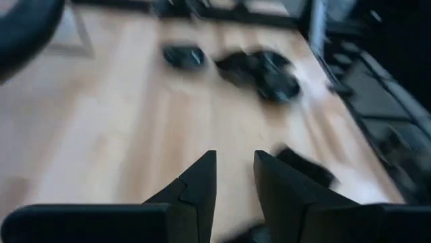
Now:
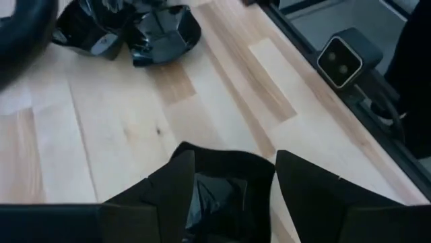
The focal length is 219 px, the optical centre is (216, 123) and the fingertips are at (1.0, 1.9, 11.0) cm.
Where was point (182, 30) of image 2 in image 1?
[289, 90]
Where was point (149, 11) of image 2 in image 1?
[276, 74]
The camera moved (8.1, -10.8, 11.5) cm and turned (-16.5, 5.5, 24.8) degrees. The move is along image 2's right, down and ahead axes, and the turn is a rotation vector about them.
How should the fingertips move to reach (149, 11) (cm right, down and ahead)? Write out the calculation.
Same point in image 1: (276, 74)
Lens distortion: small
Without the rotation = (276, 74) rotated by (16.5, -5.5, -24.8) degrees = (217, -15)
Shift in x = 217 − 149 = 68 px
Pixels from centre = 217 − 216 = 1 px
Depth = (focal length × move right − pixels from centre × move ahead) / shift = (219 × 8.1 − 1 × 11.5) / 68 = (1773.9 − 11.5) / 68 = 1762.4 / 68 = 25.9 cm
Right of the camera ≈ -8.1 cm
Down from the camera ≈ -13.3 cm
From the fingertips = (right, down, depth) − fingertips = (-8.1, -13.3, 25.9) − (1.0, 1.9, 11.0) = (-9.1, -15.2, 14.9) cm
Would the fingertips close on that exact spot? no
